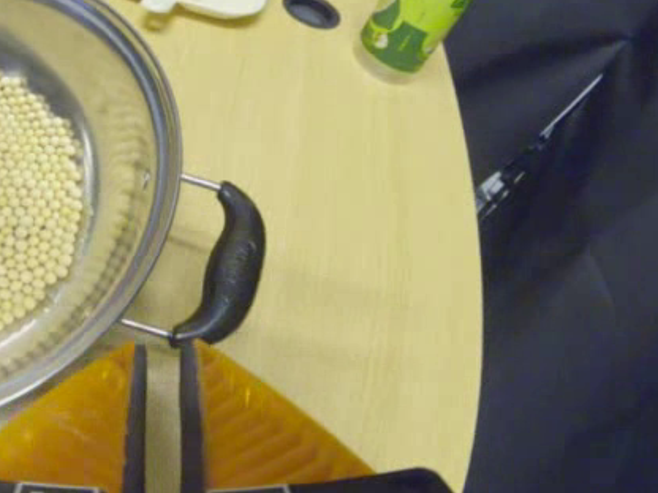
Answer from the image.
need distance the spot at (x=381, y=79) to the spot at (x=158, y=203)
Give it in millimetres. That's roughly 287 millimetres.
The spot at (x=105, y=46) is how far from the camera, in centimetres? Around 22.1 centimetres.
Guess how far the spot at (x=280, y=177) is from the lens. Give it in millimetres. I'd say 318 millimetres.
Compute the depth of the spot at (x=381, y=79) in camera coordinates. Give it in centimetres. Approximately 41.3 centimetres.
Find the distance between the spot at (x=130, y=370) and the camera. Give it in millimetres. It's 131 millimetres away.
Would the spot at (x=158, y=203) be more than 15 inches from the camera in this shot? No
